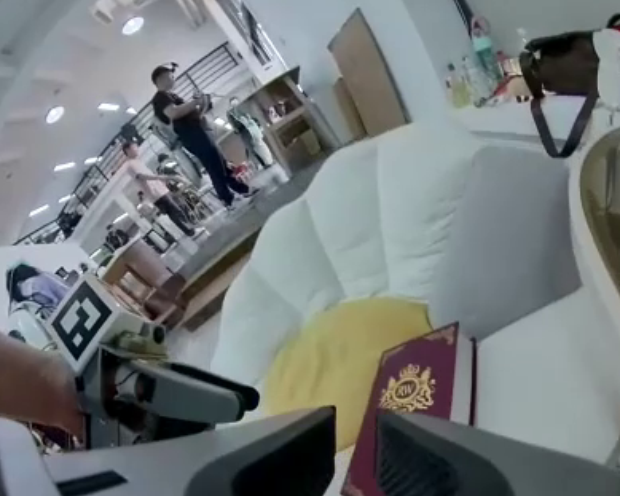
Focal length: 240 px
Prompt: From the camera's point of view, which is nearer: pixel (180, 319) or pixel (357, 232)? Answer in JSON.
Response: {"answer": "pixel (357, 232)"}

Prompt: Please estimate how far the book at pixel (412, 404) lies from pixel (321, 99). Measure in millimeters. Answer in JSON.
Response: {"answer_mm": 2277}

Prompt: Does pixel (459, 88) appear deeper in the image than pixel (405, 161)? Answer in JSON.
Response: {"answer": true}

